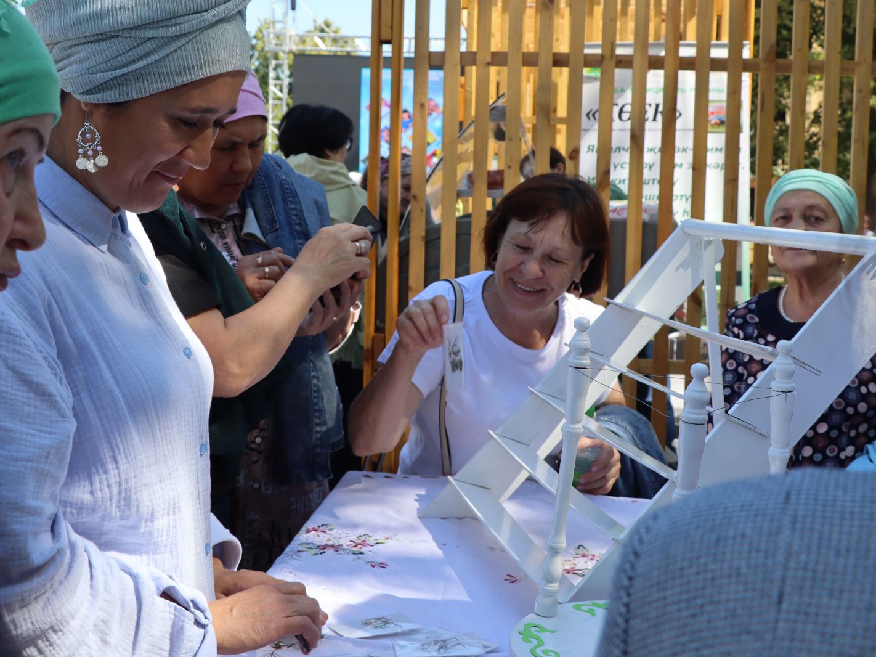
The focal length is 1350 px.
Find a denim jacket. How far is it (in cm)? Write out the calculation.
Location: (305, 355)
Edges: (276, 157), (312, 481)
Size in pixels = √((312 - 276)² + (481 - 157)²) = 326 px
True size ≈ 64.1 cm
Depth = focal length × true size / size in pixels = 1350 × 64.1 / 326 = 265.4 cm
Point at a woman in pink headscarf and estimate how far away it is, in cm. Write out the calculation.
Location: (301, 380)
Edges: (248, 75), (269, 565)
Size in pixels = √((269 - 248)² + (565 - 75)²) = 490 px
True size ≈ 94.0 cm
Depth = focal length × true size / size in pixels = 1350 × 94.0 / 490 = 259.0 cm
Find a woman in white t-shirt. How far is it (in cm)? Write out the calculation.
Location: (495, 333)
Edges: (400, 470), (594, 191)
Size in pixels = √((594 - 400)² + (470 - 191)²) = 340 px
True size ≈ 71.2 cm
Depth = focal length × true size / size in pixels = 1350 × 71.2 / 340 = 282.7 cm
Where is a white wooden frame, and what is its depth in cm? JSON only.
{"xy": [735, 429], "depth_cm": 194.2}
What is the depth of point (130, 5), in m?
1.80
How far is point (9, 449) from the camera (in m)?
1.55
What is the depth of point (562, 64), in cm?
351.3
